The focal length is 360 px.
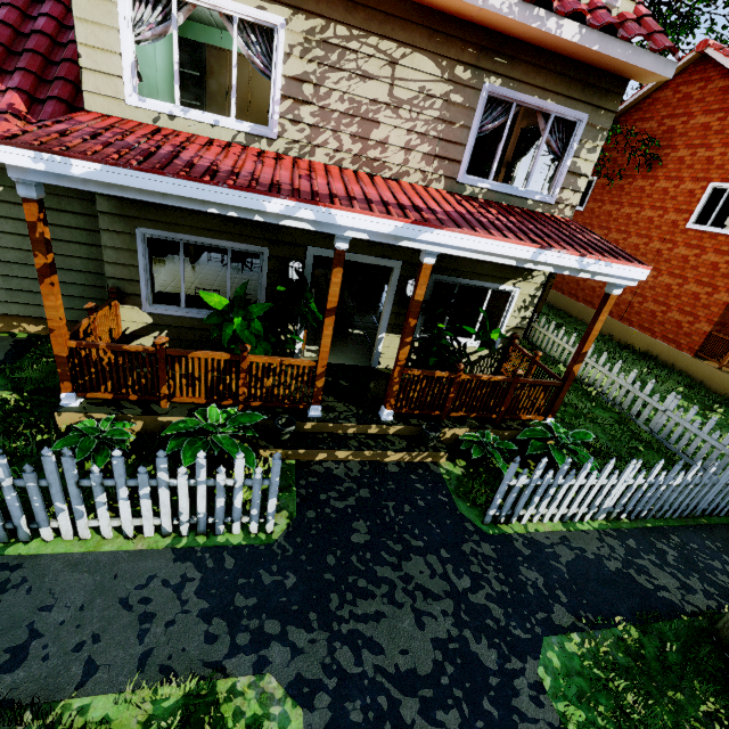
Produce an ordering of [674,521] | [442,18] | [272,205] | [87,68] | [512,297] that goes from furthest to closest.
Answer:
[512,297] → [674,521] → [442,18] → [87,68] → [272,205]

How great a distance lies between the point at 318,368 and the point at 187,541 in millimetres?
2661

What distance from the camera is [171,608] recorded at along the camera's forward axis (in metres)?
3.46

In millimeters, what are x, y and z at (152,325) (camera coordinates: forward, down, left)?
(6438, -694, 3752)

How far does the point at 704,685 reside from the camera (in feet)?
12.4

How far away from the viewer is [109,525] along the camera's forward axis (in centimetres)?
386

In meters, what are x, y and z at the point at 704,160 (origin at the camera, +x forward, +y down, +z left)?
(12.12, -6.80, -11.30)

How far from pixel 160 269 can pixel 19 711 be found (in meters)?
10.1

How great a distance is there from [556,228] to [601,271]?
1.15 m

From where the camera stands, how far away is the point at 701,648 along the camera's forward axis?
4.14 m

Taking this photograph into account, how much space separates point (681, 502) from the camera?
5879 millimetres

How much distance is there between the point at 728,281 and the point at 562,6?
1073 cm

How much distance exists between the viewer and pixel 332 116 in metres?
5.47

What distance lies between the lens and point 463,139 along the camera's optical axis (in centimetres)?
595

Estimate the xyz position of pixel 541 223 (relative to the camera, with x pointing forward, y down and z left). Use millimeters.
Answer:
(5965, -2302, -2899)

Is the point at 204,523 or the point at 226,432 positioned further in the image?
the point at 226,432

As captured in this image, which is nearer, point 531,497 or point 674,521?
point 531,497

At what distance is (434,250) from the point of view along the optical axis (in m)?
4.73

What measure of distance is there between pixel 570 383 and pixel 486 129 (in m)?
4.57

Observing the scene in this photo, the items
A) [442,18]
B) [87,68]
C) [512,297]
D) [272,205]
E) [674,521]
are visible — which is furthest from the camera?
[512,297]

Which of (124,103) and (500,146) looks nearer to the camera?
(124,103)

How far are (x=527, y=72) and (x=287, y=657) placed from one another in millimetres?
8242

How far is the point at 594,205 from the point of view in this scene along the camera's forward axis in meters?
16.2
